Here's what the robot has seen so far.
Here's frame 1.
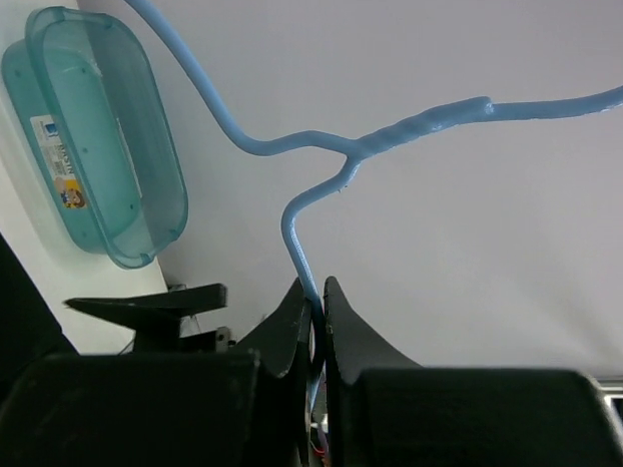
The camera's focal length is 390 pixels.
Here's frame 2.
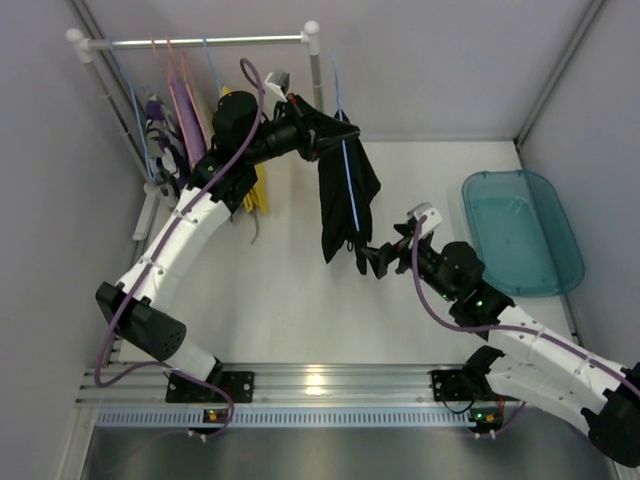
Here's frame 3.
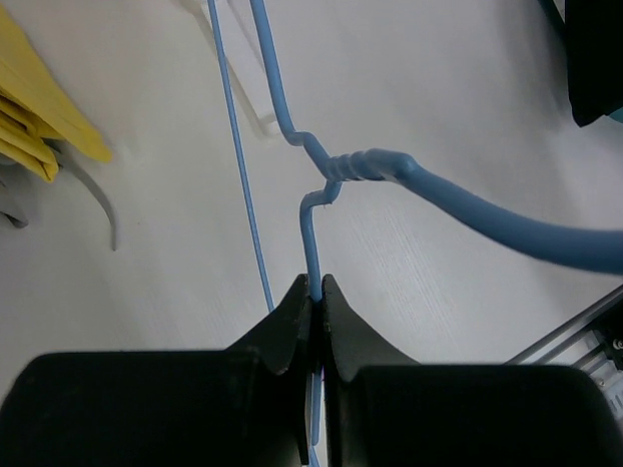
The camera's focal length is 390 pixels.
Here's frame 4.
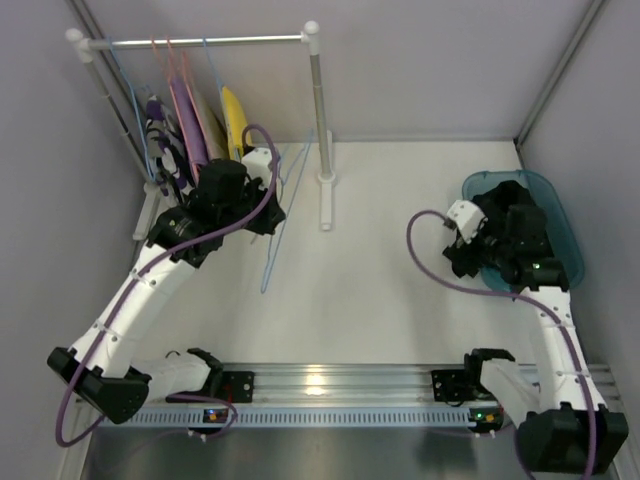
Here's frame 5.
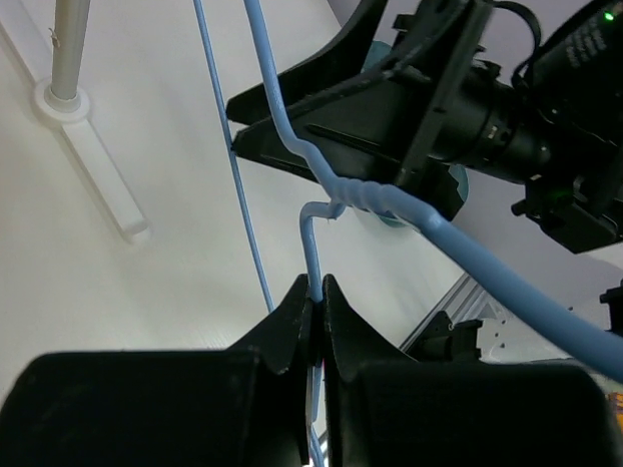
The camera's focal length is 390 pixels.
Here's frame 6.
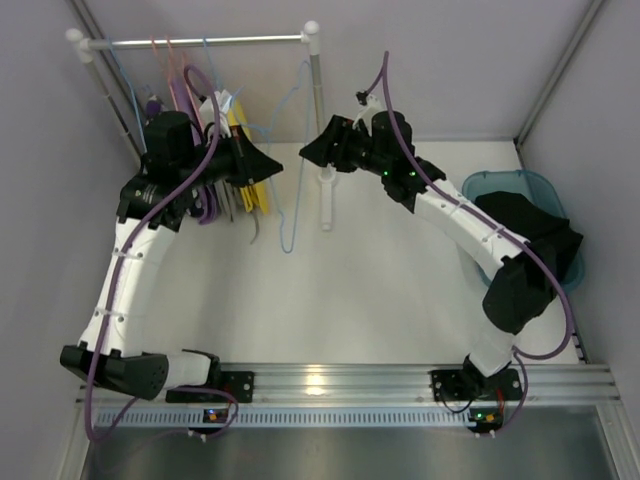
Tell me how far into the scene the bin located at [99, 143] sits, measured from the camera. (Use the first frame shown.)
About 65.7 centimetres

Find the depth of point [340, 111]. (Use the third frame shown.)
About 45.3 centimetres

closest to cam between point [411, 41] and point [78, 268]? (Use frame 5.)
Point [411, 41]

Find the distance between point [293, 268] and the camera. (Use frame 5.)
About 60.6 centimetres

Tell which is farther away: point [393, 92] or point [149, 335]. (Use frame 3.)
Point [393, 92]

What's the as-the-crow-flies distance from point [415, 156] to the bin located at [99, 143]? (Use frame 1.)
About 54.0 centimetres

